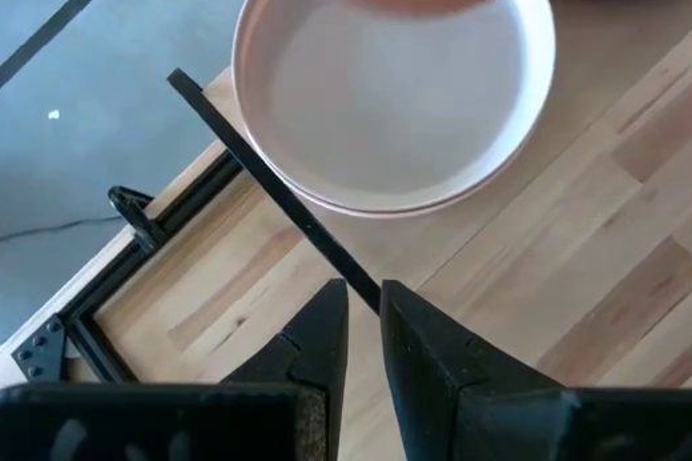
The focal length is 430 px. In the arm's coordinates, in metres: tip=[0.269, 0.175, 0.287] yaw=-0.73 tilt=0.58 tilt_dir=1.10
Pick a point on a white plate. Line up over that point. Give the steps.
White plate: at (393, 103)
Where the gripper would land: (396, 311)
Gap right in the picture ~ 0.007 m
Gap up in the picture ~ 0.127 m
Picture right, in the arm's axes = (cos(yaw), sin(yaw)) = (cos(-0.73), sin(-0.73)) = (0.745, -0.667)
Picture up, in the arm's axes = (-sin(yaw), cos(yaw)) = (0.667, 0.745)
Move = gap right * picture right + gap up * picture up = 0.007 * (0.745, -0.667) + 0.127 * (0.667, 0.745) = (0.090, 0.090) m
New position = tip + move = (0.269, 0.175) + (0.090, 0.090) = (0.359, 0.265) m
Length of the move = sqrt(0.090**2 + 0.090**2) = 0.127 m
Lined up before the move (within 0.02 m)? 0.127 >= 0.02, so no
